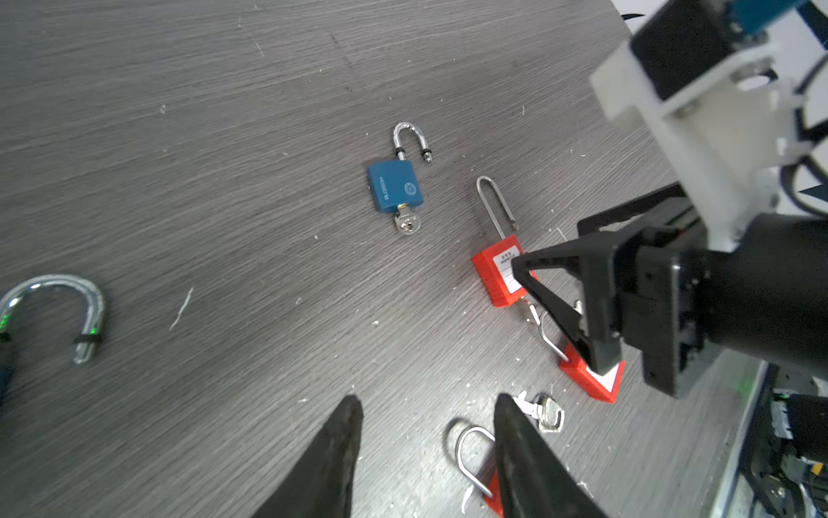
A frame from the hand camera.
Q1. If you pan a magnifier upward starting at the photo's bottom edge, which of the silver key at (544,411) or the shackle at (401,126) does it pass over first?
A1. the silver key

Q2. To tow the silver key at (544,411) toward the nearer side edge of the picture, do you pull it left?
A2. no

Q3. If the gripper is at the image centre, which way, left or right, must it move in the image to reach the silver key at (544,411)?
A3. right

